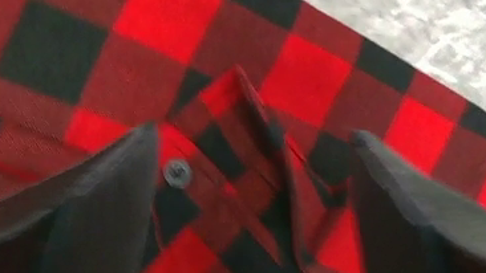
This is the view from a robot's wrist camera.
Would a person carrying the plaid shirt at pixel (33, 20) over to the dark button at pixel (175, 172) have to move it toward the right or the left side of the photo?
(A) right
(B) left
A

Would moving the gripper ahead by 0.67 in carry its fingertips past the dark button at pixel (175, 172)?
(A) No
(B) Yes
A

Picture-wise, does getting the dark button at pixel (175, 172) to the plaid shirt at pixel (33, 20) require moving it down or up?
(A) down
(B) up
B

